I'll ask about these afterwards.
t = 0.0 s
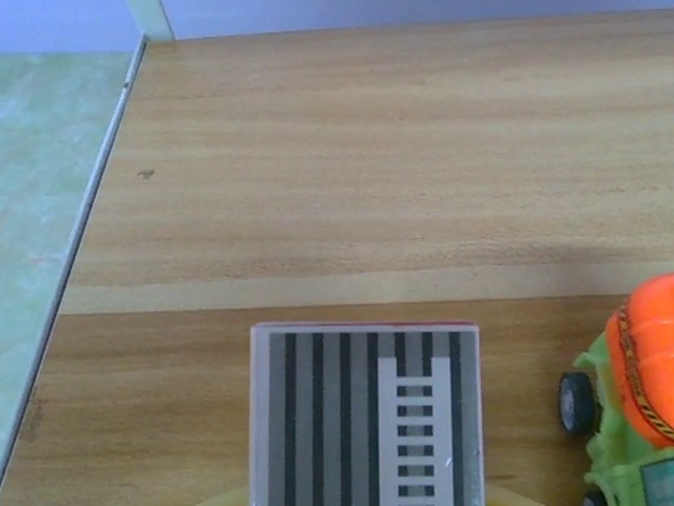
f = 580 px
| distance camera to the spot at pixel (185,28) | 21.8 cm |
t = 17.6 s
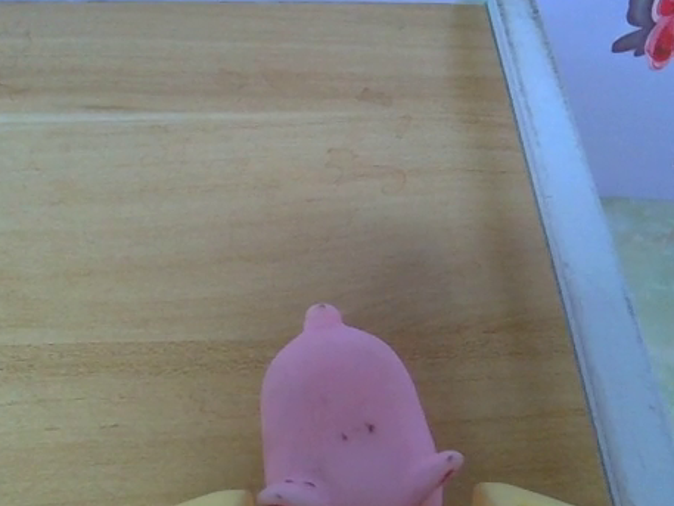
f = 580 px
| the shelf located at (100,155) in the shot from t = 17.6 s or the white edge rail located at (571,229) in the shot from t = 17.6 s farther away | the shelf |
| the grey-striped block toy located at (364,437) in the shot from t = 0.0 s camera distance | 6.5 cm |
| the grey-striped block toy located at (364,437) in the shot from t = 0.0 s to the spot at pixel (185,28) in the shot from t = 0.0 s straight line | 19.4 cm |
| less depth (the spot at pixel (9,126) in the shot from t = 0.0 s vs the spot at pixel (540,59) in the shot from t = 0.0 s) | the spot at pixel (540,59) in the shot from t = 0.0 s |
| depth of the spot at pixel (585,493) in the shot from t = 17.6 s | 11.2 cm |
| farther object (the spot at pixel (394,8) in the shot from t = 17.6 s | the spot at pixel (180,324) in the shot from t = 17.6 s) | the spot at pixel (394,8) in the shot from t = 17.6 s |
